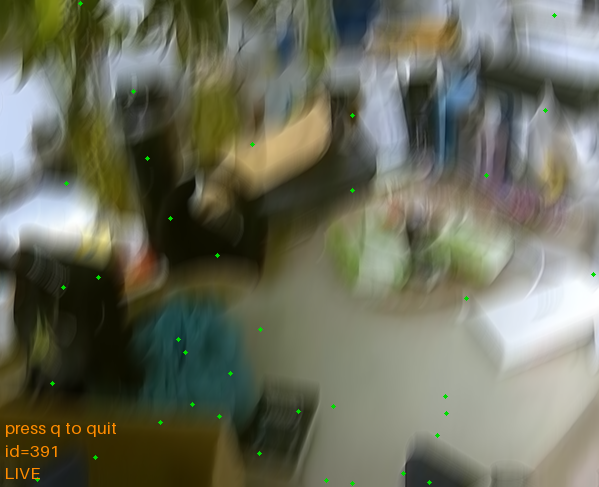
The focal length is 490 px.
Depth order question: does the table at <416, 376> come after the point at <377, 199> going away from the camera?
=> no
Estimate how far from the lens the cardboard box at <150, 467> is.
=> 19.5cm or so.
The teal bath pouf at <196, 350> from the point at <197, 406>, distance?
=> ~4.2cm
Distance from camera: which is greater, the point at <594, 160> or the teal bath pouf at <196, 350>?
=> The point at <594, 160> is the more distant one.
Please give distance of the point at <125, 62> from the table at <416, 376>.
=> My estimate is 100.9cm.
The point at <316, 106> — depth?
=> 61.4cm or so.
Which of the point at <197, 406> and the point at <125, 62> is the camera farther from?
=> The point at <125, 62> is the farther one.
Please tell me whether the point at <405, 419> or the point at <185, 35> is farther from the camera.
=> The point at <185, 35> is further away.
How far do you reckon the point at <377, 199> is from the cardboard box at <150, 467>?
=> Looks like 50.9cm.
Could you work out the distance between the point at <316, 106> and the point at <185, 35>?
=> About 23.8cm, straight-line.
